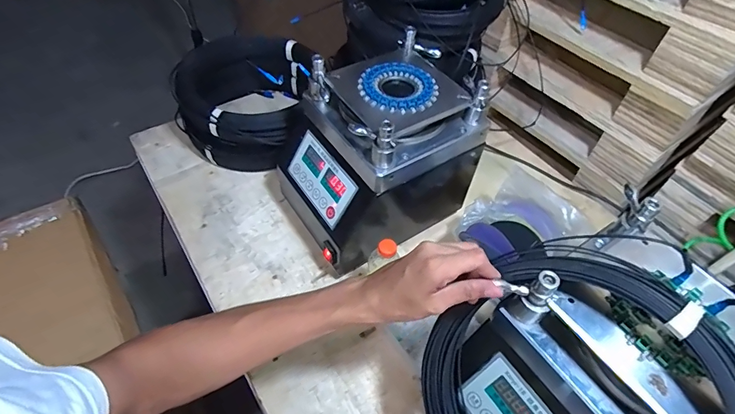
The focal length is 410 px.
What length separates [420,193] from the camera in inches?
30.61

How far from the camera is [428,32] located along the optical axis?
81.6 centimetres

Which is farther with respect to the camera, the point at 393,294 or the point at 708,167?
the point at 708,167

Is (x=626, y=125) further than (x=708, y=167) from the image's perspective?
Yes

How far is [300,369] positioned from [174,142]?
585 millimetres

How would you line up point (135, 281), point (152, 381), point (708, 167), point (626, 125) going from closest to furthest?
point (152, 381) → point (708, 167) → point (626, 125) → point (135, 281)

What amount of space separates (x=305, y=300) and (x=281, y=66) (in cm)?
71.9

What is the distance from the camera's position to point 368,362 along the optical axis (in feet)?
2.039

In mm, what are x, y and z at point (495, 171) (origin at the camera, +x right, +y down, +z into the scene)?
(279, -78, 889)

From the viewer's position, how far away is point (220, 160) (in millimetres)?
857

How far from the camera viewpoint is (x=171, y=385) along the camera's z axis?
0.392m

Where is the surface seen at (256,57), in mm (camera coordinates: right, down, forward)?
(-255, -345, 937)

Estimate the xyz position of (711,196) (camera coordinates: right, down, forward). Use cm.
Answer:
(63.9, -1.9, 75.4)

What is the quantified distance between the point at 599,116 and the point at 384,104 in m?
0.601

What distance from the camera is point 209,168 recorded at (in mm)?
853

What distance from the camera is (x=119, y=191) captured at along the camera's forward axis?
73.06 inches

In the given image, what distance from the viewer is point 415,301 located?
0.394 meters

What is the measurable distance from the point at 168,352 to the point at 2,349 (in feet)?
0.401

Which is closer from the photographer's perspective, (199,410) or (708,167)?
(708,167)

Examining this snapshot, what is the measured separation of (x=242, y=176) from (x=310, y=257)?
9.93 inches

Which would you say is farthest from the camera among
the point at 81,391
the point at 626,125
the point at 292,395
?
the point at 626,125

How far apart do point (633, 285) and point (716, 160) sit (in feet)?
1.842

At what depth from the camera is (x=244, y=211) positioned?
79.2cm
